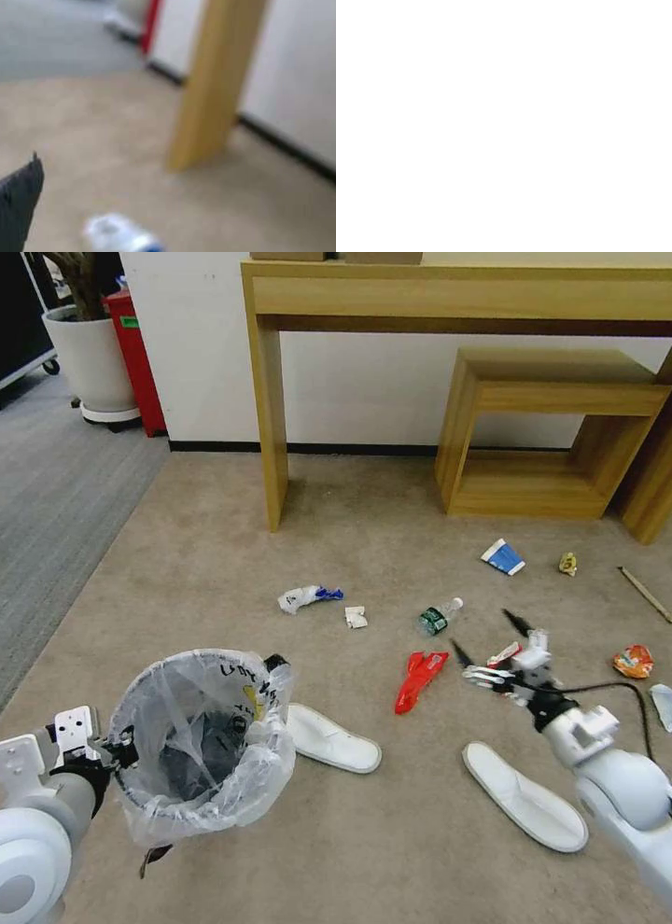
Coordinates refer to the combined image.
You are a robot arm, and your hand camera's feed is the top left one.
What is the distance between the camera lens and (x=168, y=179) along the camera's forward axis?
3.484 ft

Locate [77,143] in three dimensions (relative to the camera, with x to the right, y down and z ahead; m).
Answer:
(-0.255, 0.039, 1.063)

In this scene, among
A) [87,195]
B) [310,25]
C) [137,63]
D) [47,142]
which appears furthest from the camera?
[137,63]

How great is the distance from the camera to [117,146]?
1120 millimetres

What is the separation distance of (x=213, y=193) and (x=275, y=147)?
0.565 m

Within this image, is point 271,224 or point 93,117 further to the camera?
point 93,117

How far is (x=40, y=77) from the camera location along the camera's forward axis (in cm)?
137.1

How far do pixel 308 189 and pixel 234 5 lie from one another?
57.4 centimetres

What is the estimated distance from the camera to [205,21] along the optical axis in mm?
994

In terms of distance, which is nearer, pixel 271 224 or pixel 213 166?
pixel 271 224

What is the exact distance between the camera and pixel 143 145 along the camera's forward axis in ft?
3.876

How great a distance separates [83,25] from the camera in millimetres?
2180

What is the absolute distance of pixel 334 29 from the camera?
141.5cm

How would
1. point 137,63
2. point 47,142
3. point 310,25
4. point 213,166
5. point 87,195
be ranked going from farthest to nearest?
point 137,63
point 310,25
point 213,166
point 47,142
point 87,195

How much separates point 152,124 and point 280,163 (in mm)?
505

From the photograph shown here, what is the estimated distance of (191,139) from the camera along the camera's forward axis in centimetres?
112.2

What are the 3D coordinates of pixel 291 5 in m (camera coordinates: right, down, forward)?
(0.485, -0.353, 1.492)

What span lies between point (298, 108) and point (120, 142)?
2.481 ft

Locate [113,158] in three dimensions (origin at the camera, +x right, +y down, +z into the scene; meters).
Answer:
(-0.151, 0.069, 1.053)

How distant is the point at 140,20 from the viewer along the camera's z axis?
213.6cm

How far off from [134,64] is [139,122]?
60.3cm

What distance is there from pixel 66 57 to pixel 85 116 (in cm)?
48.2

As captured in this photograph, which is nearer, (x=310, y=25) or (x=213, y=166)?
(x=213, y=166)
